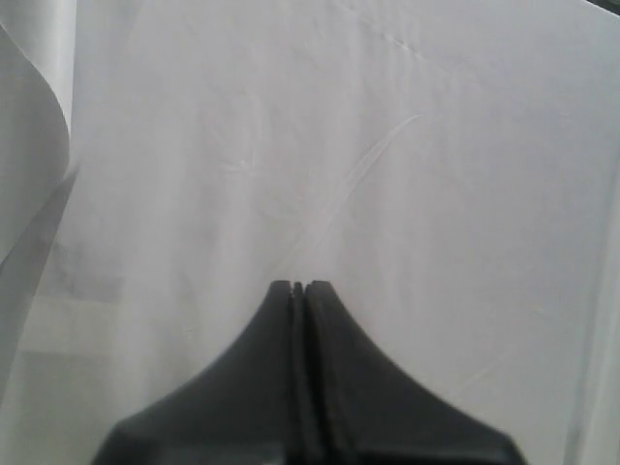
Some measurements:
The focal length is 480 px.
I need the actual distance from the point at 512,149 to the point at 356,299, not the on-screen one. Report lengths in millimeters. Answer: around 391 mm
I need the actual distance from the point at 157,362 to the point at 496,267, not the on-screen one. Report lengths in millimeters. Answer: around 594 mm
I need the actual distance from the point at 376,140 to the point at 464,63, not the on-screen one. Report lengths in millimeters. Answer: around 210 mm
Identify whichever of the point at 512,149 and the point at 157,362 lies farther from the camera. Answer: the point at 512,149
